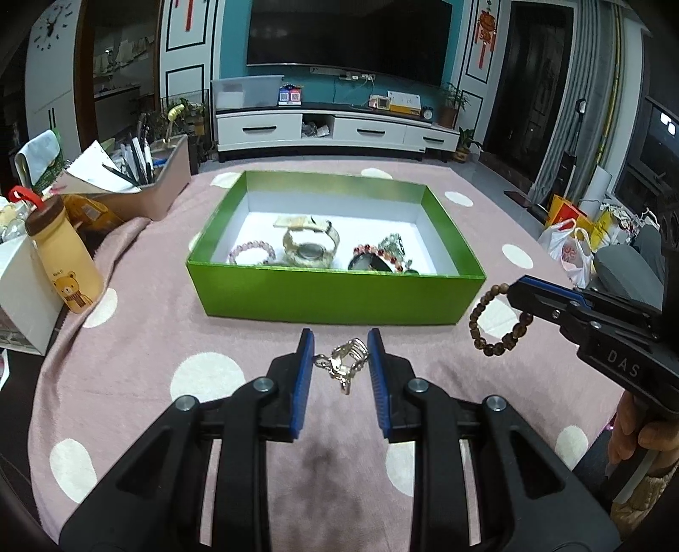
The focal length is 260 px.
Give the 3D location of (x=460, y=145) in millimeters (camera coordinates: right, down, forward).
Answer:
(1228, -1258, 2237)

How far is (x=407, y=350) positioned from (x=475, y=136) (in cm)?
298.1

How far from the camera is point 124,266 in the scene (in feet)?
0.890

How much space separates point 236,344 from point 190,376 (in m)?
0.056

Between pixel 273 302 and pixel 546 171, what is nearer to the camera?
pixel 273 302

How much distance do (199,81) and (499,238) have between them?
2140 mm

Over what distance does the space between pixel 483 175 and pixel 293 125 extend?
1839mm

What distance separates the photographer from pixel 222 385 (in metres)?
0.193

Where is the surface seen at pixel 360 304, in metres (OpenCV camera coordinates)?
(0.020, 0.032, 0.236)

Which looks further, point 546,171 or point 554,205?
point 546,171

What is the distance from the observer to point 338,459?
161 mm

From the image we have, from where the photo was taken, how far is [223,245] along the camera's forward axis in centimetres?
28.5

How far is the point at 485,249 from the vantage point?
1.301 ft

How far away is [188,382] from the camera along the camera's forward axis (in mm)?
187

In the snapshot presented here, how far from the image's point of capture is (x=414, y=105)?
1.955 m

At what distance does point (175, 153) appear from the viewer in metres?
0.372

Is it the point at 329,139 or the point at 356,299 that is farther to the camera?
the point at 329,139
